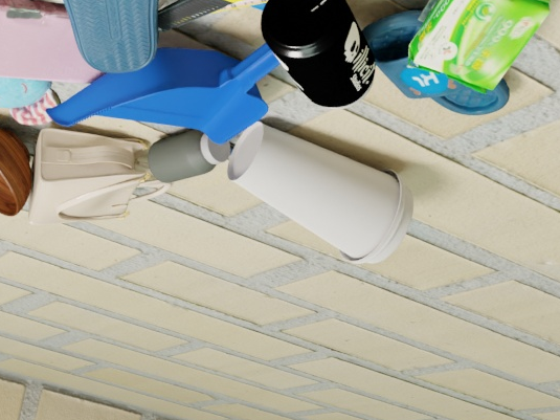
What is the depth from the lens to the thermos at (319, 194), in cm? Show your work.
Edge pixels: (242, 133), (401, 242)
Actual size across the line of sight ≈ 24.6 cm
Apparent size = √((401 − 242)² + (242 − 133)²) = 193 px
Focal length ≈ 960 px
Depth = focal length × actual size / apparent size = 960 × 24.6 / 193 = 122.4 cm
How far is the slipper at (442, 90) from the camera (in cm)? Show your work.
Edge pixels: (377, 19), (489, 114)
Actual size across the line of sight ≈ 15.1 cm
Apparent size = √((489 − 377)² + (114 − 19)²) = 147 px
Depth = focal length × actual size / apparent size = 960 × 15.1 / 147 = 98.6 cm
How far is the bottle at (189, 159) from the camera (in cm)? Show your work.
Edge pixels: (148, 167), (230, 146)
Actual size across the line of sight ≈ 11.0 cm
Apparent size = √((230 − 148)² + (167 − 146)²) = 85 px
Depth = focal length × actual size / apparent size = 960 × 11.0 / 85 = 124.2 cm
